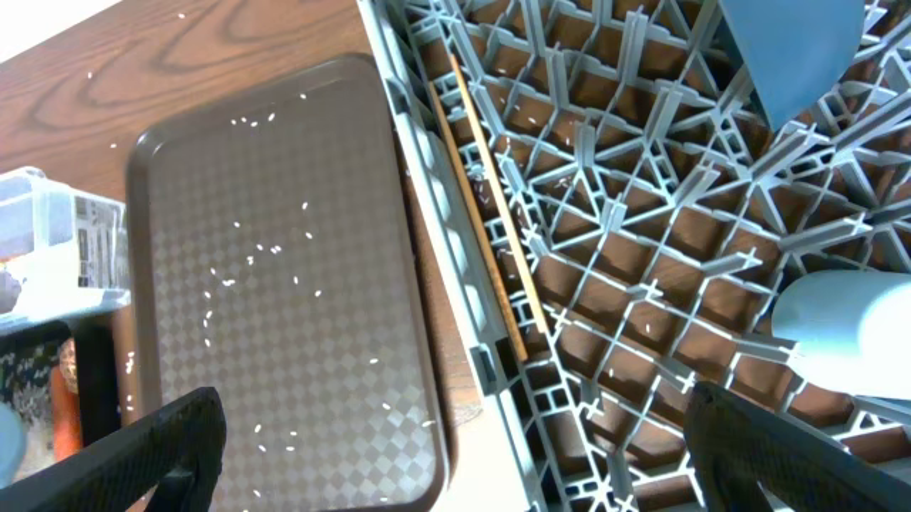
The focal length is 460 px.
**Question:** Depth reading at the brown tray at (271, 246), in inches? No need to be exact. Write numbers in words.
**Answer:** seventeen inches

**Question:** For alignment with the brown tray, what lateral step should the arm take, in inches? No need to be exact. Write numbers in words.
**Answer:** left seven inches

